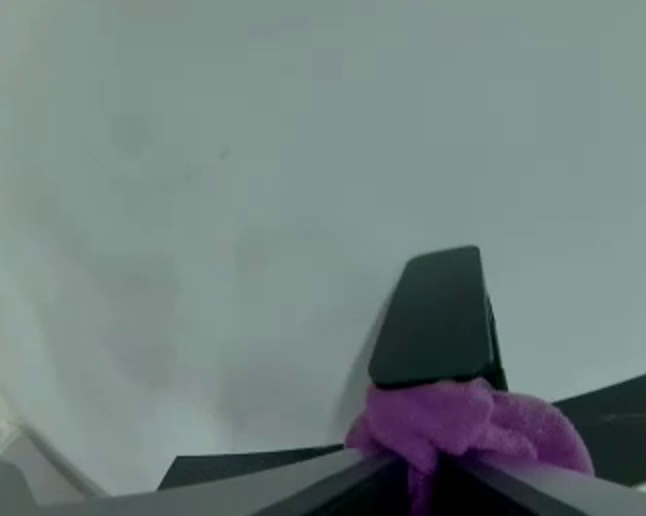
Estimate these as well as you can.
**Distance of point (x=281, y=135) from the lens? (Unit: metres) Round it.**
0.20 m

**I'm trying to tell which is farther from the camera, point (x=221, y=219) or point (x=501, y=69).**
point (x=221, y=219)

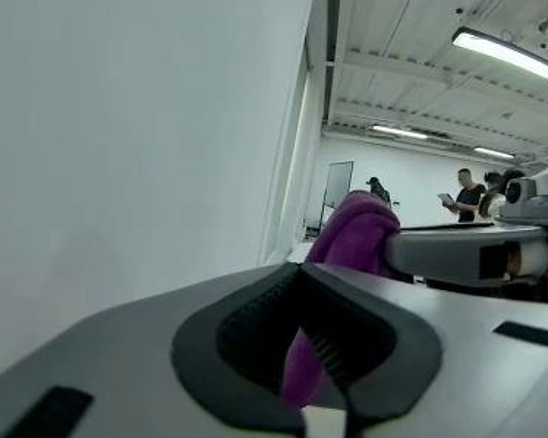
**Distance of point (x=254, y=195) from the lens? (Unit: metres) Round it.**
0.58 m

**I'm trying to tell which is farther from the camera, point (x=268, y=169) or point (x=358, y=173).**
point (x=358, y=173)

